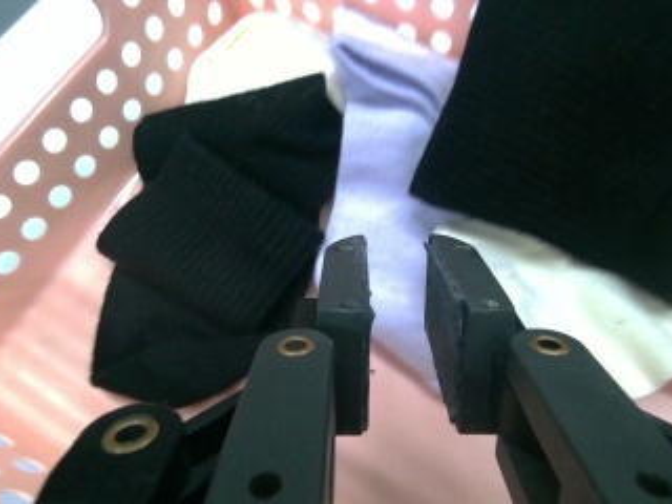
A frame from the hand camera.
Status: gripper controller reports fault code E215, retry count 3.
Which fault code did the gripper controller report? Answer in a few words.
Fault code E215
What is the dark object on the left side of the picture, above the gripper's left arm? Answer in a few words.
A folded black sock
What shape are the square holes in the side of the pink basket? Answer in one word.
Round
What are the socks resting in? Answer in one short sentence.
The socks are in a pink plastic basket.
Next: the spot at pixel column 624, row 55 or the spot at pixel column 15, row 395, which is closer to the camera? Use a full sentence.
In the comparison between the spot at pixel column 624, row 55 and the spot at pixel column 15, row 395, the closer to the camera is the spot at pixel column 624, row 55.
